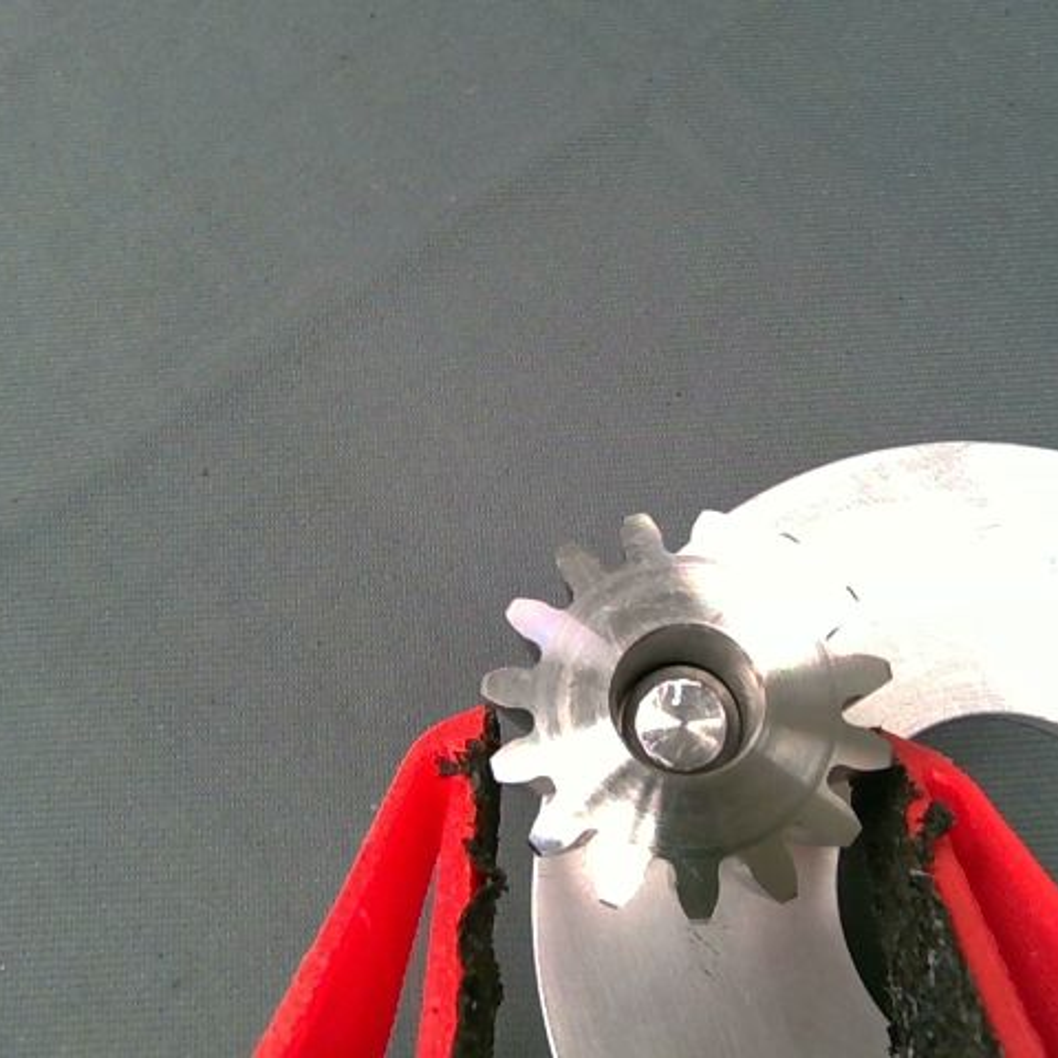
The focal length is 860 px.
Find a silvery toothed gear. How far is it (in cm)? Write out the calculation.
Position in the image: (693, 682)
Edge pixels: (682, 552), (691, 918)
Span in the image = √((691 − 682)² + (918 − 552)²) = 366 px
Real span ≈ 3.5 cm
Depth = focal length × real span / span in the image = 860 × 3.5 / 366 = 8.2 cm
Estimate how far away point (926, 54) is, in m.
0.164
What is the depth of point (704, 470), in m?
0.142
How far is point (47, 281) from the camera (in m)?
0.154
